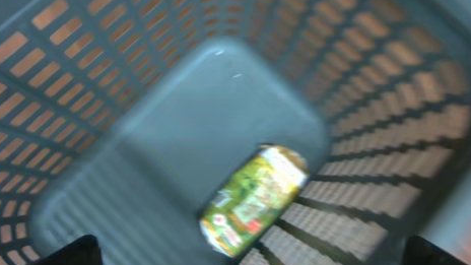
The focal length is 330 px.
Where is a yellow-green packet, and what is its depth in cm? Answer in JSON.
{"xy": [259, 192], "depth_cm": 40.1}
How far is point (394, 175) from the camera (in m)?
0.252
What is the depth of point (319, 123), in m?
0.426
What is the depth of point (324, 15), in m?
0.293
